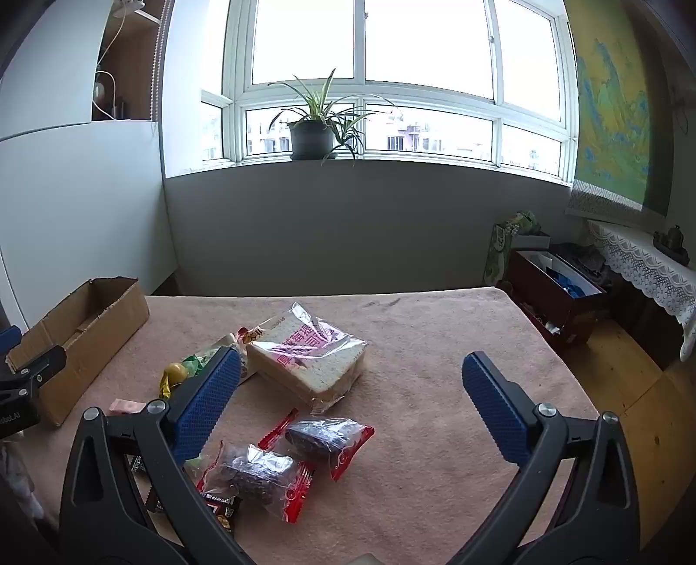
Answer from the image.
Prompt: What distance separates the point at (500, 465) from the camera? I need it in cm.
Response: about 15.1 centimetres

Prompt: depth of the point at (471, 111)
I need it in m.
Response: about 1.272 metres

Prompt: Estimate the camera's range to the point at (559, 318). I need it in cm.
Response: about 51.5 centimetres

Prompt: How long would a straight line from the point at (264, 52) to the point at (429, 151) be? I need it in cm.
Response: about 114.6 centimetres

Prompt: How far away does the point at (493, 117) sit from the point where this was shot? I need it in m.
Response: about 1.283 metres

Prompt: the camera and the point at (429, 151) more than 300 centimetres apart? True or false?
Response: false

